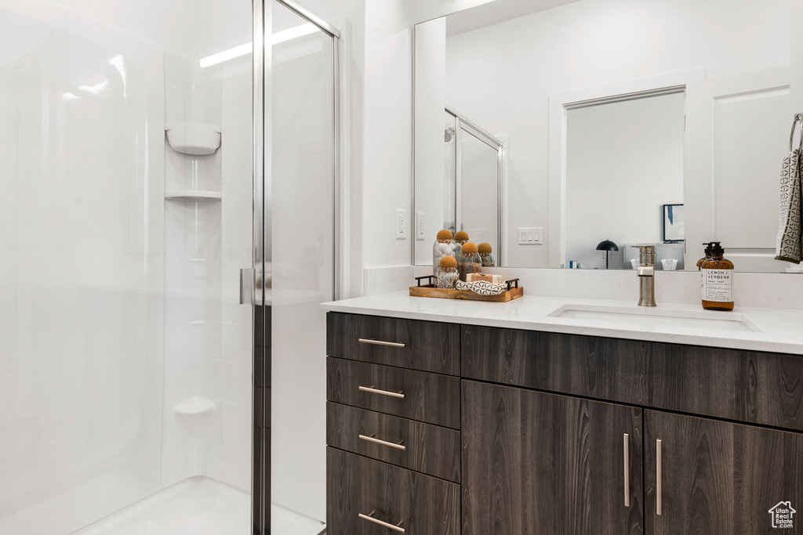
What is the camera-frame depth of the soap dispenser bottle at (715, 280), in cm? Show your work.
Edges: (717, 242), (717, 310)
Physical size parallel to the image plane ≈ 20.5 cm
Size in pixels = 310 − 242 = 68 px
Focal length ≈ 440 px
Distance = focal length × physical size / size in pixels = 440 × 20.5 / 68 = 132.6 cm
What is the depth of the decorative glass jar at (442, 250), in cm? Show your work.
Edges: (437, 232), (436, 275)
Physical size parallel to the image plane ≈ 17.3 cm
Size in pixels = √((437 − 436)² + (275 − 232)²) = 43 px
Distance = focal length × physical size / size in pixels = 440 × 17.3 / 43 = 177.0 cm
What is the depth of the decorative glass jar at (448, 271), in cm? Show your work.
Edges: (447, 255), (447, 288)
Physical size parallel to the image plane ≈ 12.8 cm
Size in pixels = 288 − 255 = 33 px
Distance = focal length × physical size / size in pixels = 440 × 12.8 / 33 = 170.7 cm
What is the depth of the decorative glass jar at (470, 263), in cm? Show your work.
Edges: (464, 242), (466, 281)
Physical size parallel to the image plane ≈ 15.1 cm
Size in pixels = √((466 − 464)² + (281 − 242)²) = 39 px
Distance = focal length × physical size / size in pixels = 440 × 15.1 / 39 = 170.4 cm
